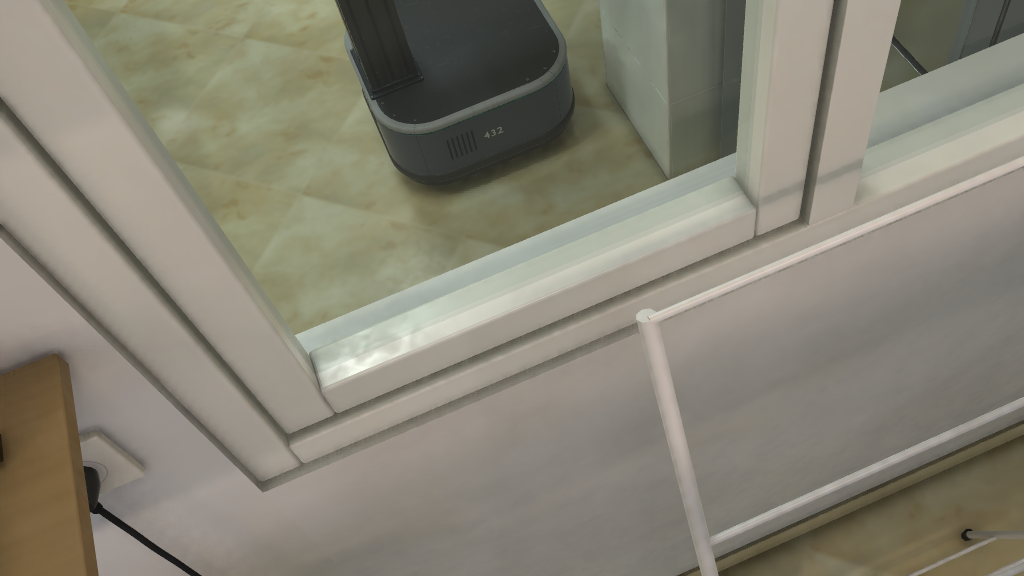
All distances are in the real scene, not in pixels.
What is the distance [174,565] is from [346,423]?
25.5 cm

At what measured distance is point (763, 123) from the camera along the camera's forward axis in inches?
32.58

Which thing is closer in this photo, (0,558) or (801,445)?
(0,558)

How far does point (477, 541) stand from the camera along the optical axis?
4.129 ft

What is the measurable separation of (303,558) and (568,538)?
42.3 centimetres

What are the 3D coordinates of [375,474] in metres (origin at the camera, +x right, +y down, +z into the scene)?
(-0.142, 0.193, 1.008)

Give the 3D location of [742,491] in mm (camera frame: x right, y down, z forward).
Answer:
(357, 316, 1508)

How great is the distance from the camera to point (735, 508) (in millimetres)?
1563

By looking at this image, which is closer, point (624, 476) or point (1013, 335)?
point (624, 476)

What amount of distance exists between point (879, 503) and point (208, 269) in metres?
1.502

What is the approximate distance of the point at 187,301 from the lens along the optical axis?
0.724m

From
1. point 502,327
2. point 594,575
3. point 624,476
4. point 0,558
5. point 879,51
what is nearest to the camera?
point 0,558

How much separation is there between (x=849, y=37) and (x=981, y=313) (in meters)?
0.689

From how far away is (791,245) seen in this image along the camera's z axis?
98.0 centimetres

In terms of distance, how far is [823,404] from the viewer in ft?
4.401

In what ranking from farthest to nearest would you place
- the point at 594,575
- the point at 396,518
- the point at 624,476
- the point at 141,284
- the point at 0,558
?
the point at 594,575
the point at 624,476
the point at 396,518
the point at 141,284
the point at 0,558

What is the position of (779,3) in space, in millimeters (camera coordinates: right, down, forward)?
(196, -209, 714)

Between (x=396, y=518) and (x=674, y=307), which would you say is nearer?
(x=674, y=307)

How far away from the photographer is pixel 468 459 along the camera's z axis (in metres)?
1.062

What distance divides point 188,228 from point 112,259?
5.3cm

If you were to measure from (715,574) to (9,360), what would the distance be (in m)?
0.564

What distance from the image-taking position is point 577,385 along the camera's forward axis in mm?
1021

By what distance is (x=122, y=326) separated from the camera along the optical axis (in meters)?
0.704
